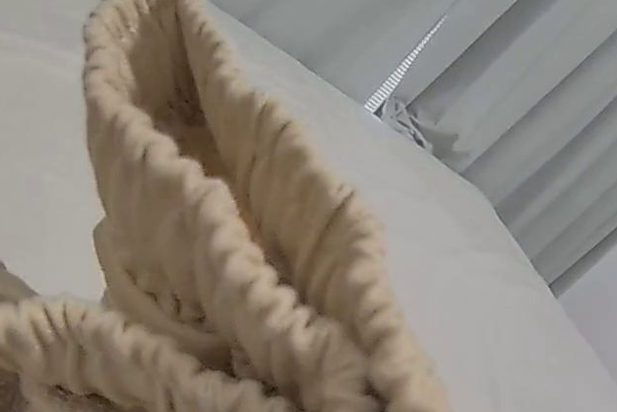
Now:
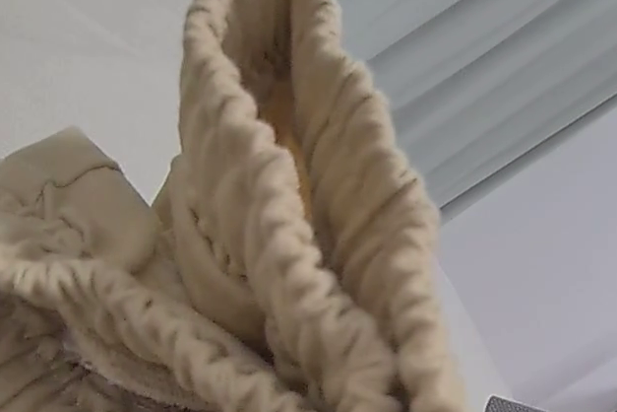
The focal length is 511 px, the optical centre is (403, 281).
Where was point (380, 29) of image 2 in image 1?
[490, 124]
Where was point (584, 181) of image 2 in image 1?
out of view
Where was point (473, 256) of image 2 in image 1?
[605, 312]
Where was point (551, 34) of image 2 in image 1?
out of view
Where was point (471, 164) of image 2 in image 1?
[592, 224]
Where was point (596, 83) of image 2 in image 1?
out of view
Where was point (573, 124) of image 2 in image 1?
out of view
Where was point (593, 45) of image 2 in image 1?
out of view
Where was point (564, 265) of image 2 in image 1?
out of view
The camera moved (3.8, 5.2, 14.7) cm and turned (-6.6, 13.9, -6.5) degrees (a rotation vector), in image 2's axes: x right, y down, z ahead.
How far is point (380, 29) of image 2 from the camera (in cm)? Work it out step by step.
Same point in image 1: (490, 124)
Lens distortion: too large to triangulate
Depth ≈ 134.1 cm
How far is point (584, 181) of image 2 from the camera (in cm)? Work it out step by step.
Same point in image 1: out of view, so can't triangulate
Depth ≈ 202.9 cm
